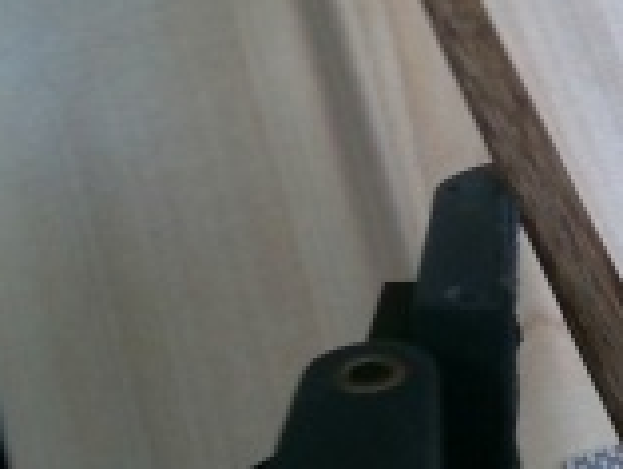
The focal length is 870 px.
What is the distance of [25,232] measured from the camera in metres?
0.18

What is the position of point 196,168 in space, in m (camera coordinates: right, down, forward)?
(-0.021, -0.013, 0.174)

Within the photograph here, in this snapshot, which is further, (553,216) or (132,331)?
(132,331)

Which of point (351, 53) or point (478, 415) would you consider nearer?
point (478, 415)

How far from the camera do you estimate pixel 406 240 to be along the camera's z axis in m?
0.16

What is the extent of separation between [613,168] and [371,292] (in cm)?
5.2

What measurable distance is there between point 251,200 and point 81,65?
43 millimetres

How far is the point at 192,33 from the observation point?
17.7cm

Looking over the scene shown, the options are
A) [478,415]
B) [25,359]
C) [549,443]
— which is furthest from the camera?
[25,359]

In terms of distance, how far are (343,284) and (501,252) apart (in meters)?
0.09

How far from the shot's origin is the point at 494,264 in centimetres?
8.0

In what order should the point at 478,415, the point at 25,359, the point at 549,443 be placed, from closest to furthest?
1. the point at 478,415
2. the point at 549,443
3. the point at 25,359

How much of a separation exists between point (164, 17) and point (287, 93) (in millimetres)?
29

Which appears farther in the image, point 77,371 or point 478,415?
point 77,371

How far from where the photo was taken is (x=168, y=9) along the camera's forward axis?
17.9 cm

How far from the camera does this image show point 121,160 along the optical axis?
0.580 feet

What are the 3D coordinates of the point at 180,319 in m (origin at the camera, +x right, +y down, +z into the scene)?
(-0.023, 0.016, 0.171)

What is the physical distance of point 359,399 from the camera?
0.228 feet

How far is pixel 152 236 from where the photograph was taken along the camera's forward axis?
17.4 cm

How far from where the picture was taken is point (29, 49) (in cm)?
18.3

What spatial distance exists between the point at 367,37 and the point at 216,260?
0.05m

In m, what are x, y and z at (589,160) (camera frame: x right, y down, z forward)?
(0.053, -0.014, 0.159)

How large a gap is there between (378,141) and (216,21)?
0.132 feet
